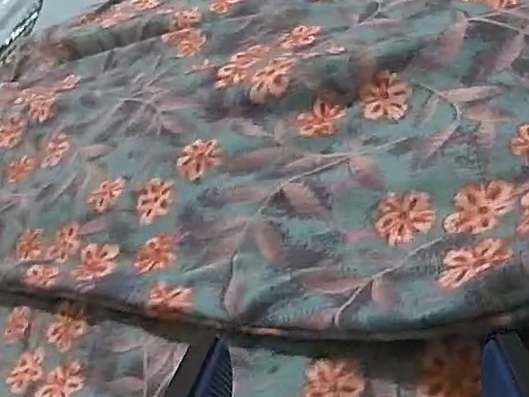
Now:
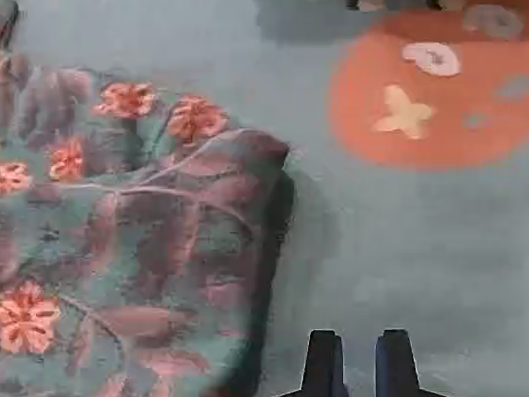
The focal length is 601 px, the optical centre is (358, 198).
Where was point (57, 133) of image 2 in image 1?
out of view
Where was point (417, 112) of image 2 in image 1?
out of view
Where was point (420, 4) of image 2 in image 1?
out of view
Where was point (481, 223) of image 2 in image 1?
out of view
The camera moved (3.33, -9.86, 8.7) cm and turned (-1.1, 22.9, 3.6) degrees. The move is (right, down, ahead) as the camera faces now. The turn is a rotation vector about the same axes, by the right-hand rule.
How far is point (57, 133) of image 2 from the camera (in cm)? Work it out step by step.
In image 1: out of view, so can't triangulate
Estimated depth ≈ 16.8 cm
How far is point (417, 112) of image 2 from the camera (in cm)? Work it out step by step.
In image 1: out of view, so can't triangulate
Estimated depth ≈ 17.5 cm
